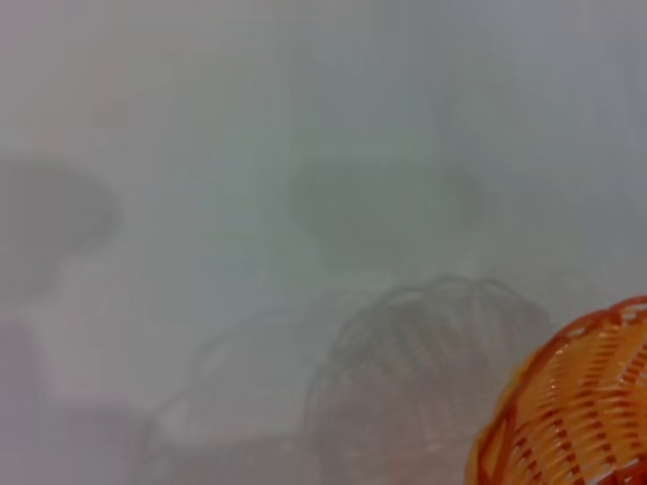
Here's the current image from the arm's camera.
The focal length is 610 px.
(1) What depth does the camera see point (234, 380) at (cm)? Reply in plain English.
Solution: Point (234, 380) is at a depth of 23.3 cm.
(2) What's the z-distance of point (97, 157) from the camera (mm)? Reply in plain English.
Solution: The camera sees point (97, 157) at a depth of 229 mm.
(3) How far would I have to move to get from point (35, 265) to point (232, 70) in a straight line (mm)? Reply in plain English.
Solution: Straight-line distance, point (35, 265) to point (232, 70): 118 mm.
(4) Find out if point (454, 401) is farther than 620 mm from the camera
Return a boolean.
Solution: False
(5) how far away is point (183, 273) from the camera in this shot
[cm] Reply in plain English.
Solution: In this image, the depth of point (183, 273) is roughly 23.4 cm.
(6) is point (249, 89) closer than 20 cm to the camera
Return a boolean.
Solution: False
